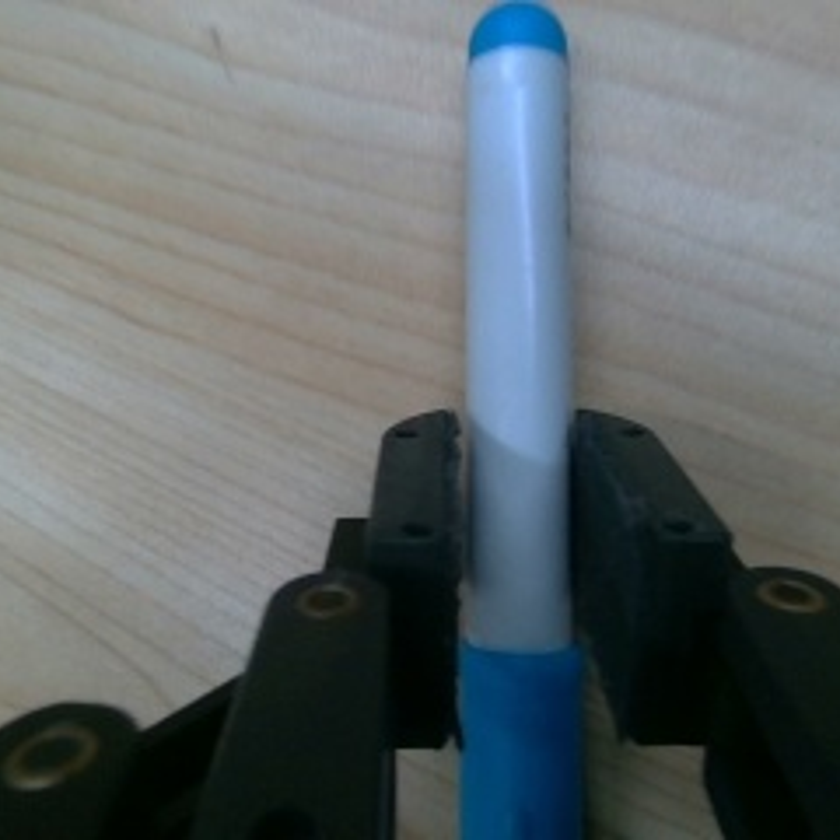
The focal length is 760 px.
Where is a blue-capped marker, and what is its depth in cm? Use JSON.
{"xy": [516, 656], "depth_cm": 8.5}
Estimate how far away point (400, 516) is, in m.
0.07
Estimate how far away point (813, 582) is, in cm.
6.8
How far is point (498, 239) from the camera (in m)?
0.10
